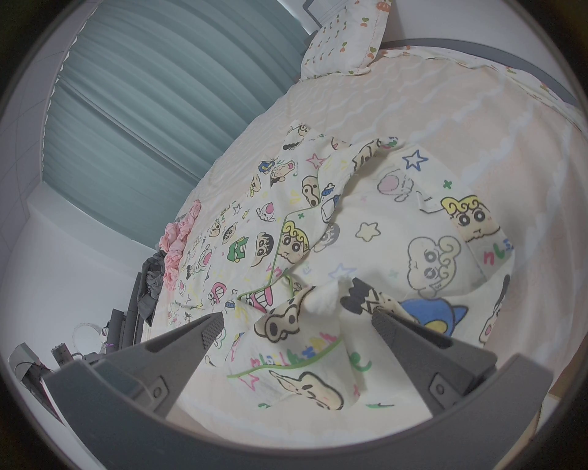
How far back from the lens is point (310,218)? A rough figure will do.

It's about 0.18 meters away.

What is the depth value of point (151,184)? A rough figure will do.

1.33 meters or so.

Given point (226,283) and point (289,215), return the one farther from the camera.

The more distant is point (226,283).

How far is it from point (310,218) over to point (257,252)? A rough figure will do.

That's roughly 0.09 meters.

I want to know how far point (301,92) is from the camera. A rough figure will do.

Looks like 0.55 meters.

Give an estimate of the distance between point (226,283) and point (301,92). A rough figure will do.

Roughly 0.78 meters.

